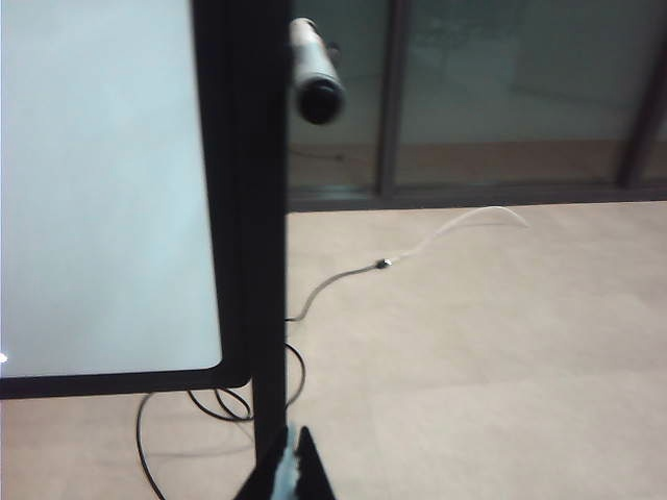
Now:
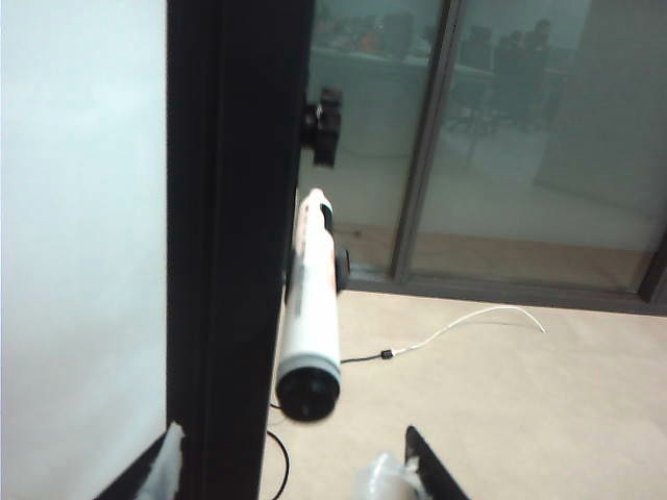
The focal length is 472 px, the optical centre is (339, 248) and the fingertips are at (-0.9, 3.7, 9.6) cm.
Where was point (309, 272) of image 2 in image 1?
[306, 47]
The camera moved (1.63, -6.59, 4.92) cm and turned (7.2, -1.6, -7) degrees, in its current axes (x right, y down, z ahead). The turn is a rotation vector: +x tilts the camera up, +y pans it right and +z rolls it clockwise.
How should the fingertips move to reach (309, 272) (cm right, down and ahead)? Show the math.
In image 1: (306, 47)
Lens distortion: small
With the camera's turn undone = (306, 47) rotated by (-7.2, 1.6, 7) degrees = (340, 112)
Shift in y = 112 - 272 = -160 px
Pixels from centre = 112 - 248 = -136 px
Depth = (focal length * move down - pixels from centre * move ahead) / shift = (472 * (-6.59) - (-136) * 4.92) / (-160) = (-3110.48 - (-669.12)) / (-160) = -2441.36 / (-160) = 15.3 cm
Right of the camera = (x - centre x) * depth / focal length = (309 - 339) * 15.3 / 472 = -1.0 cm
Down from the camera = (y - centre y) * depth / focal length = (272 - 248) * 15.3 / 472 = 0.8 cm
Offset = (right, down, depth) - fingertips = (-1.0, 0.8, 15.3) - (-0.9, 3.7, 9.6) = (-0.1, -2.9, 5.7) cm
Would the fingertips close on that exact spot? no
